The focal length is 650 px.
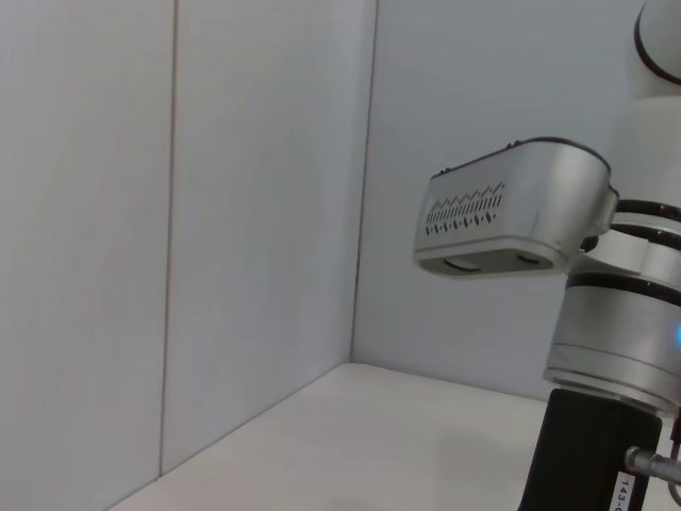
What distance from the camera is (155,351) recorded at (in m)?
0.491

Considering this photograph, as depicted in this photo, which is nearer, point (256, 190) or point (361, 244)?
point (256, 190)

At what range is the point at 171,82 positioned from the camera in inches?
18.41

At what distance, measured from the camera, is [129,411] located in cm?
47.3

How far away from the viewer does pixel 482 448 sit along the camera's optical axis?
0.627 m

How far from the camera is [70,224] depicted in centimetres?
39.9

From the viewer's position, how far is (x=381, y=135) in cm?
80.6

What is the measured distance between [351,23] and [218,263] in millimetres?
339

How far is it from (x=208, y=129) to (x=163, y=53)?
0.074m

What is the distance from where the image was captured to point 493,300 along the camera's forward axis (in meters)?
0.778

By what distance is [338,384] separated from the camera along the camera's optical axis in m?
0.772

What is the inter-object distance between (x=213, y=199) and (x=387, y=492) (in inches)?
10.96

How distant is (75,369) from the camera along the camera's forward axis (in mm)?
419

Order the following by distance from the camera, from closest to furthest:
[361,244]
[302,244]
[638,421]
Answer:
[638,421], [302,244], [361,244]

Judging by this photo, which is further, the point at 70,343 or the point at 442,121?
the point at 442,121

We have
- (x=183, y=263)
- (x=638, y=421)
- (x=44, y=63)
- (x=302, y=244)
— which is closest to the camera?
(x=638, y=421)

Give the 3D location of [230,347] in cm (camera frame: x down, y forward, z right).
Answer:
(8.1, 58.9, -9.3)

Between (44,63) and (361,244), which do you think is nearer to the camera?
(44,63)

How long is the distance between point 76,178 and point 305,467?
31.0cm

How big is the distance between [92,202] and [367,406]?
406 mm

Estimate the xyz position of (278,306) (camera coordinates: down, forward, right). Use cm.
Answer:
(4.9, 66.1, -5.6)

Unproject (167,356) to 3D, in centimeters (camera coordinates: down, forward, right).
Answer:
(7.6, 50.6, -12.9)

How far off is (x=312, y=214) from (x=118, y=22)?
1.070ft
